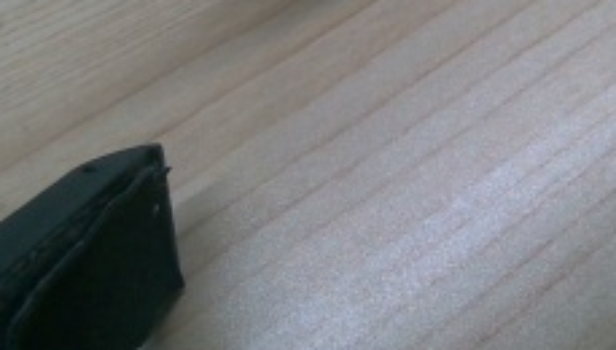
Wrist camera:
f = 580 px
[INFO] the surface at <41, 127> z distance from camera: 115 millimeters
[INFO] the surface at <17, 160> z distance from camera: 113 millimeters
[INFO] the surface at <76, 251> z distance from camera: 67 millimeters
[INFO] the surface at <375, 195> z distance from camera: 100 millimeters
[INFO] the surface at <447, 103> z distance from camera: 105 millimeters
[INFO] the surface at <92, 329> z distance from camera: 71 millimeters
